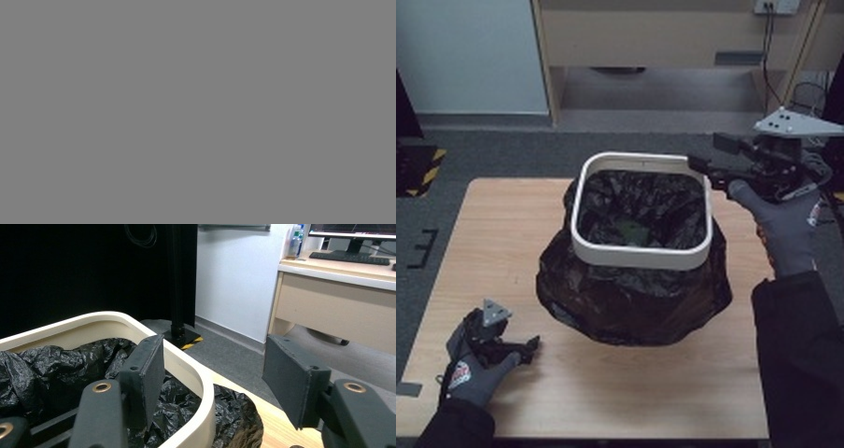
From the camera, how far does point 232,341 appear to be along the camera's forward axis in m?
1.82

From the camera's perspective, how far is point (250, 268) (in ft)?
4.90

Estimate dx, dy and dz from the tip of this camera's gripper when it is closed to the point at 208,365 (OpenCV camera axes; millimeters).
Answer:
(79, 220, 1446)

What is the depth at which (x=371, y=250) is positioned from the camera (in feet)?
4.94

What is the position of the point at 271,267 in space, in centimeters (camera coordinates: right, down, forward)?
(50.7, -47.0, 138.4)

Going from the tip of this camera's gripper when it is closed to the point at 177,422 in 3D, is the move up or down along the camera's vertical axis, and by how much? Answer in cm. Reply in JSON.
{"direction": "down", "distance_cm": 4.9}

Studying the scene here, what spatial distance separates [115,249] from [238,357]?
1197 millimetres

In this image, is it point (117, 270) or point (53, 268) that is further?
point (117, 270)

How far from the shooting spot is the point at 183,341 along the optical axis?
1.80 metres

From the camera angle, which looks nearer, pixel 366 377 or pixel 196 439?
pixel 196 439

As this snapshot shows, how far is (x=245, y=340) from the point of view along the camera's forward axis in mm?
1787

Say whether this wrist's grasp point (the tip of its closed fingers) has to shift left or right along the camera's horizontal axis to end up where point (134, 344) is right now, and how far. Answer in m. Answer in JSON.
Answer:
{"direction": "left", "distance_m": 0.077}

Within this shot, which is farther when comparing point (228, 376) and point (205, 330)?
point (205, 330)

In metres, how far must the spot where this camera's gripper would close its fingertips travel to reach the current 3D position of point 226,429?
0.06

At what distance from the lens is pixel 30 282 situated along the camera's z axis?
3.645 feet

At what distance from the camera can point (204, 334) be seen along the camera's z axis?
1937mm

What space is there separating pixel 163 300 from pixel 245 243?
2.652ft

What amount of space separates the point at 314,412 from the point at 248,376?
1436 millimetres

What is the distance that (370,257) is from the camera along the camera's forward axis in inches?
50.31

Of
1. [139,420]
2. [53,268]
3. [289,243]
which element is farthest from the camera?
[289,243]

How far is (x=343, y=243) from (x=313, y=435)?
1871 mm

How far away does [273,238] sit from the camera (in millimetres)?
1300

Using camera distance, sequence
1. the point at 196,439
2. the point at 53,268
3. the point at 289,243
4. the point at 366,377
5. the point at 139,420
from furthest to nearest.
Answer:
the point at 366,377, the point at 289,243, the point at 53,268, the point at 196,439, the point at 139,420

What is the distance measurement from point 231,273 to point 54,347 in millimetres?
1591

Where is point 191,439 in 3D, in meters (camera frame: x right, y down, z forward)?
(-0.003, 0.050, 0.097)

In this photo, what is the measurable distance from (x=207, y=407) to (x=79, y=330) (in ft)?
0.53

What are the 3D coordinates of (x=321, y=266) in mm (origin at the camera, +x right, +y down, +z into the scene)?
(749, -419, 1211)
